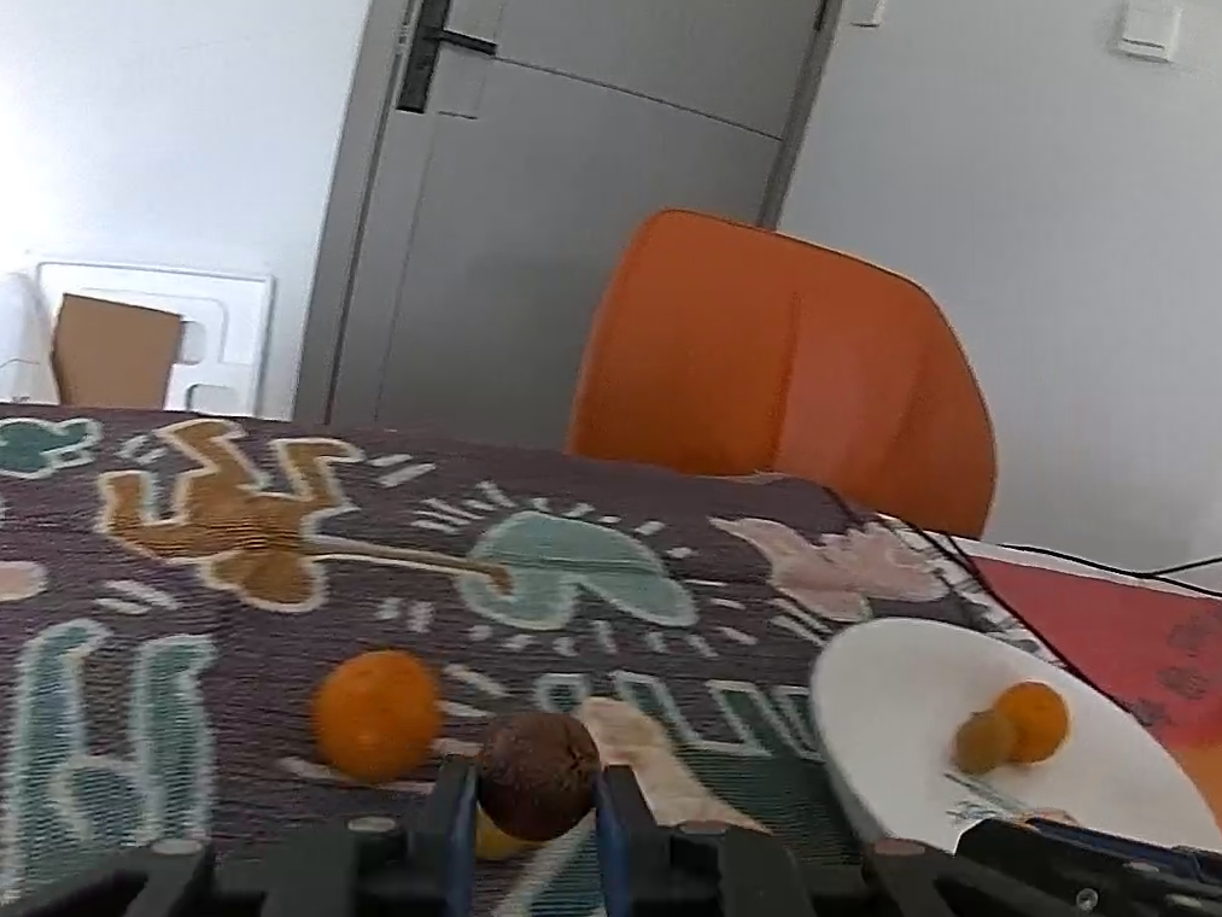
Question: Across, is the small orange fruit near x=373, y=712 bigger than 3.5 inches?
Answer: no

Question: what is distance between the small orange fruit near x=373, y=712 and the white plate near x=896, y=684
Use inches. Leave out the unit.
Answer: 9.0

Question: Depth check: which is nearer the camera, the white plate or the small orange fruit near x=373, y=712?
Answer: small orange fruit

